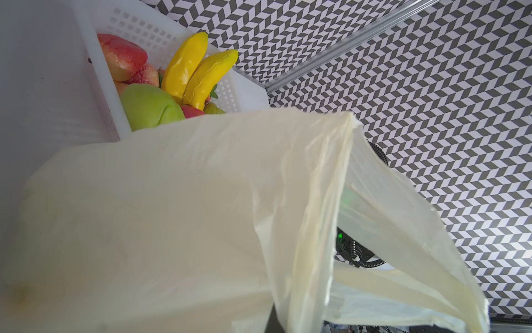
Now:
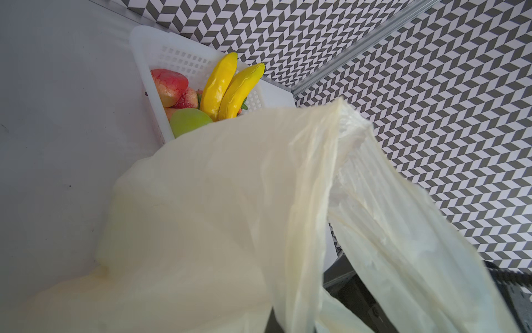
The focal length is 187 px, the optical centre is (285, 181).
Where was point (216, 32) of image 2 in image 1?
[184, 10]
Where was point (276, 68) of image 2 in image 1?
[250, 61]
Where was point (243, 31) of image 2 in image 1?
[215, 14]
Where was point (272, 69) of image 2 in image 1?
[245, 62]
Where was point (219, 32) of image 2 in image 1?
[187, 11]
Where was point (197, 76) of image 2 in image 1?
[159, 53]
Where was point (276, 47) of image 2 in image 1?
[251, 38]
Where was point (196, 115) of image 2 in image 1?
[156, 95]
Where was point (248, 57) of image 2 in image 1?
[220, 45]
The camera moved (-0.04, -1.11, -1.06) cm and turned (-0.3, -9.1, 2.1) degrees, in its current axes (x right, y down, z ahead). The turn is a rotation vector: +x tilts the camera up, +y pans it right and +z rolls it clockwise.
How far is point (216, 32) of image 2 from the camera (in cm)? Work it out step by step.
Same point in image 1: (184, 10)
Lens distortion: small, but non-square pixels can throw off triangulation
Depth ≈ 47.4 cm
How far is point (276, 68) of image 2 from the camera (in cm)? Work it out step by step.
Same point in image 1: (250, 61)
Lens distortion: small, but non-square pixels can throw off triangulation
Depth ≈ 67.5 cm
